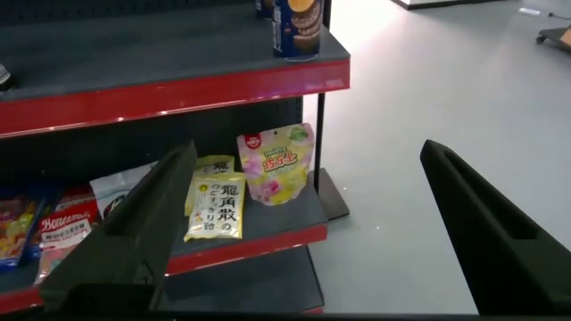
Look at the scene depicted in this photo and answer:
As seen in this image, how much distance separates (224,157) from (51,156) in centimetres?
44.2

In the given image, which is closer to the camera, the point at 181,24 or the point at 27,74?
the point at 27,74

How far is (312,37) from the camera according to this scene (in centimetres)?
38.3

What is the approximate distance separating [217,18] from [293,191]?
16.86 inches

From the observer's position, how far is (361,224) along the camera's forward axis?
1346mm

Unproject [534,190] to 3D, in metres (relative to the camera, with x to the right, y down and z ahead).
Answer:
(1.274, 0.145, 1.480)

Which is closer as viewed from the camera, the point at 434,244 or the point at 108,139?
the point at 108,139

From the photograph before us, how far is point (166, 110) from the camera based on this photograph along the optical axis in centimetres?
37.6

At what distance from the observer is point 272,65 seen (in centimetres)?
39.0

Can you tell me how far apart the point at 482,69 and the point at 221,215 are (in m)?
2.476

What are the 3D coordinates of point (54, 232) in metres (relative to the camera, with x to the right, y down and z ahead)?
(-0.524, 0.160, 0.659)

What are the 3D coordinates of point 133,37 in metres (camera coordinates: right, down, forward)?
(-0.252, -0.208, 0.480)

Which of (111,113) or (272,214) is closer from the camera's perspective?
(111,113)

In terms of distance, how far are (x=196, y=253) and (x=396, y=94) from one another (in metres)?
1.837

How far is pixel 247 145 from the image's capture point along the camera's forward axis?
634 millimetres

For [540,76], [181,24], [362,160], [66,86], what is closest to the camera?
[66,86]

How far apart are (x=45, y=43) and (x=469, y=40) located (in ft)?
10.143

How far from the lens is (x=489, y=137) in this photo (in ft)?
5.753

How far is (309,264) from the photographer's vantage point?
105.3 cm

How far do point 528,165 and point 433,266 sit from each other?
924mm

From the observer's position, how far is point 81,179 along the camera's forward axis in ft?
2.645

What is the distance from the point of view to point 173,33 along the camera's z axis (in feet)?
1.593

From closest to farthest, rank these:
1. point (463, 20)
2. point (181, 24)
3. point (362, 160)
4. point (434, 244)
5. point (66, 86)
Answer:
point (66, 86) < point (181, 24) < point (434, 244) < point (362, 160) < point (463, 20)
